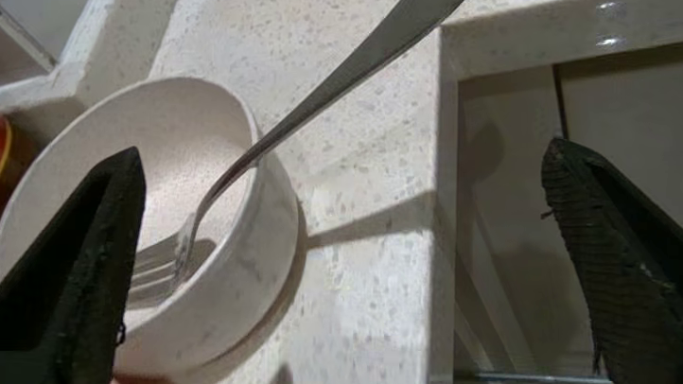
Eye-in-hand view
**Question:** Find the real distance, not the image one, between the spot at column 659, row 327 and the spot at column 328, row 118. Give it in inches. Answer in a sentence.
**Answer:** They're about 8.3 inches apart.

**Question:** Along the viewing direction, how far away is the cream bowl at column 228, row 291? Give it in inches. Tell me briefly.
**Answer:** Roughly 7.8 inches from the viewpoint.

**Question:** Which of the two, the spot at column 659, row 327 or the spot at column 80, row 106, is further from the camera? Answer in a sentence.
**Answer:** The farther one is the spot at column 80, row 106.

